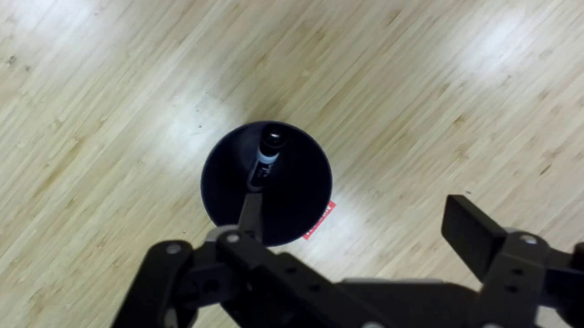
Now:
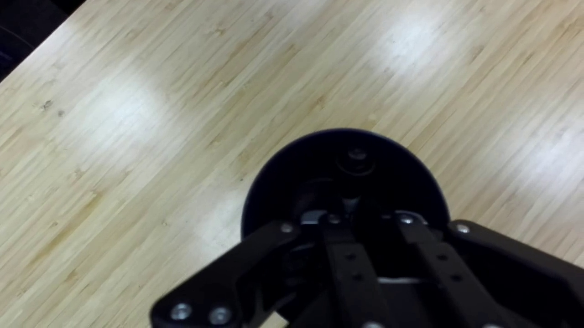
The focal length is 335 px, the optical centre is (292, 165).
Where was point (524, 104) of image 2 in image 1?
[423, 62]
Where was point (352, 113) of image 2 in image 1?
[290, 70]
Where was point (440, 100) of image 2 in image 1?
[360, 59]
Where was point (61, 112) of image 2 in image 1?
[28, 67]
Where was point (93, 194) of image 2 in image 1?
[75, 140]
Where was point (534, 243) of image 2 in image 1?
[412, 168]
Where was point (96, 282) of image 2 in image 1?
[93, 207]
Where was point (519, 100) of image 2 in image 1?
[420, 59]
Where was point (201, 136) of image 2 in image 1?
[162, 90]
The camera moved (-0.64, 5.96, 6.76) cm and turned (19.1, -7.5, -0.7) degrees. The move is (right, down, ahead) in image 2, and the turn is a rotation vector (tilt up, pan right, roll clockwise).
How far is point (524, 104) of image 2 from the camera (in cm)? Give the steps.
In image 1: (423, 62)
Lens distortion: small
Without the rotation = (423, 62) rotated by (-19.1, 7.5, 0.7) degrees = (470, 176)
Parallax in y = 176 - 104 = 72 px
Pixels from centre = 176 - 165 = 11 px
Depth = (focal length · move down - pixels from centre · move ahead) / parallax = (335 · 5.96 - 11 · 6.76) / 72 = (1996.6 - 74.36) / 72 = 1922.24 / 72 = 26.7 cm
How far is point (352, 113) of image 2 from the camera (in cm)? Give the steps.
In image 1: (290, 70)
Lens distortion: small
Without the rotation = (290, 70) rotated by (-19.1, 7.5, 0.7) degrees = (334, 184)
Parallax in y = 184 - 113 = 71 px
Pixels from centre = 184 - 165 = 19 px
Depth = (focal length · move down - pixels from centre · move ahead) / parallax = (335 · 5.96 - 19 · 6.76) / 71 = (1996.6 - 128.44) / 71 = 1868.16 / 71 = 26.3 cm
